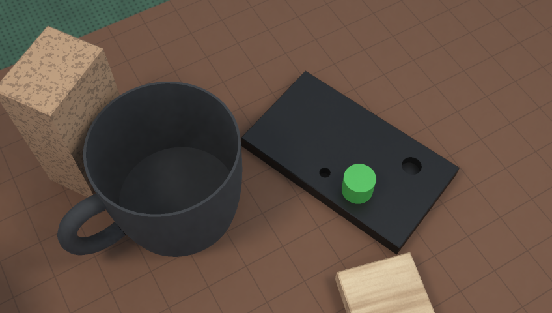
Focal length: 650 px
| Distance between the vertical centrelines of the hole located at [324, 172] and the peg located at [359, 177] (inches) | 0.9 in |
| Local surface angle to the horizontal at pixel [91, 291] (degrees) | 0 degrees |
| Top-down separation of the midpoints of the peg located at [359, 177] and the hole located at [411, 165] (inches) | 1.5 in |
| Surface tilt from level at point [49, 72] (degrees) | 0 degrees |
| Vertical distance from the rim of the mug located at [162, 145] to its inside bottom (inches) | 2.4 in |
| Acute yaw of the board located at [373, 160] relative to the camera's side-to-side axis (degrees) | 39 degrees |
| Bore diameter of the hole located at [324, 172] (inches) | 0.3 in |
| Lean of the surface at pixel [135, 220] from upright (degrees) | 0 degrees |
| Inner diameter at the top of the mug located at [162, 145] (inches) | 3.1 in |
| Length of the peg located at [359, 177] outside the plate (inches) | 0.6 in |
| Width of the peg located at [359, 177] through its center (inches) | 0.7 in |
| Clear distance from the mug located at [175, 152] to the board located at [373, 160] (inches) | 0.7 in |
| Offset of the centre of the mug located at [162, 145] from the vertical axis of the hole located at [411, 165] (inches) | 5.7 in |
